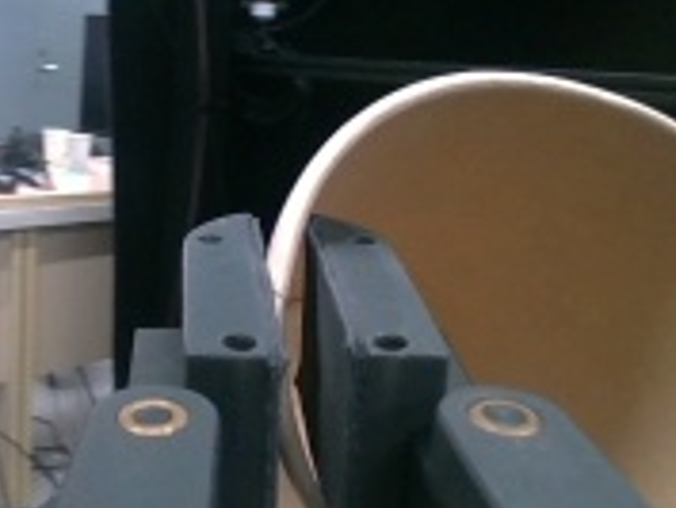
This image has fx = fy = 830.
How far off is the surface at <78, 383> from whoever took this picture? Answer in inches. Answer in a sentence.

The estimated depth of the surface at <78, 383> from the camera is 94.5 in.

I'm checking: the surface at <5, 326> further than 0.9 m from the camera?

yes

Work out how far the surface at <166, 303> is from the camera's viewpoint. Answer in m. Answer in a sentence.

The camera is separated from the surface at <166, 303> by 1.599 m.

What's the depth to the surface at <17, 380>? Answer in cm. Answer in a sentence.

The distance between the lens and the surface at <17, 380> is 168.0 cm.

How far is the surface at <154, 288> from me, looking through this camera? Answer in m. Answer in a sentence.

The estimated depth of the surface at <154, 288> from the camera is 1.579 m.

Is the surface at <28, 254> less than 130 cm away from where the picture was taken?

no

